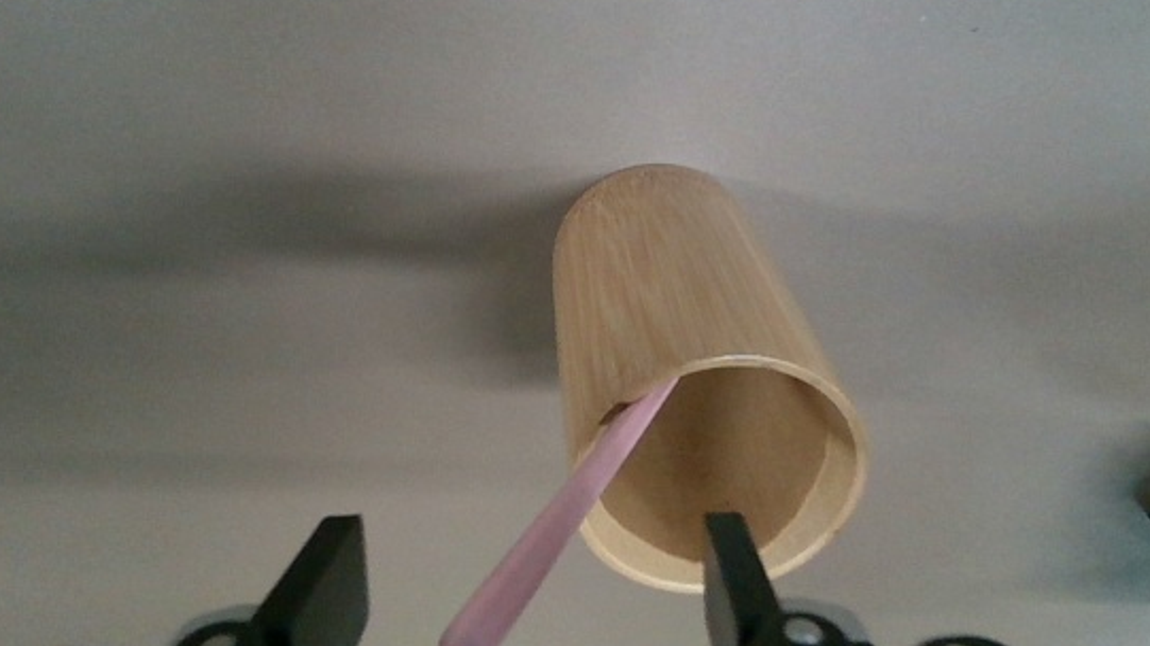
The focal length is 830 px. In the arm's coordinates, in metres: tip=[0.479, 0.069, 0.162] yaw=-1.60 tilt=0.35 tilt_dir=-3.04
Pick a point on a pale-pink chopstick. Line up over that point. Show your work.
Pale-pink chopstick: pixel (483, 623)
Going straight down, the gripper lands at: (534, 207)
Gap right in the picture ~ -0.008 m
Gap up in the picture ~ 0.019 m, after correcting for the viewing angle (in raw pixels, the point is below the landing spot)
Picture right, in the arm's axes = (cos(yaw), sin(yaw)) = (cos(-1.60), sin(-1.60)) = (-0.029, -1.000)
Picture up, in the arm's axes = (-sin(yaw), cos(yaw)) = (1.000, -0.029)
Move = gap right * picture right + gap up * picture up = -0.008 * (-0.029, -1.000) + 0.019 * (1.000, -0.029) = (0.019, 0.007) m
New position = tip + move = (0.479, 0.069) + (0.019, 0.007) = (0.498, 0.076) m
Length of the move = sqrt(0.019**2 + 0.007**2) = 0.02025 m
Lined up before the move (within 0.02 m)? 0.02025 >= 0.02, so no
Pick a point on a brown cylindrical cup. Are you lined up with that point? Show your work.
Brown cylindrical cup: pixel (666, 287)
Going straight down, the gripper lands at: (534, 207)
Gap right in the picture ~ 0.037 m
Gap up in the picture ~ 0.015 m, after correcting for the viewing angle (in raw pixels, the point is below the landing spot)
Picture right, in the arm's axes = (cos(yaw), sin(yaw)) = (cos(-1.60), sin(-1.60)) = (-0.029, -1.000)
Picture up, in the arm's axes = (-sin(yaw), cos(yaw)) = (1.000, -0.029)
Move = gap right * picture right + gap up * picture up = 0.037 * (-0.029, -1.000) + 0.015 * (1.000, -0.029) = (0.014, -0.037) m
New position = tip + move = (0.479, 0.069) + (0.014, -0.037) = (0.493, 0.032) m
Length of the move = sqrt(0.014**2 + (-0.037)**2) = 0.040 m
Lined up (within 0.02 m)? 0.040 >= 0.02, so no
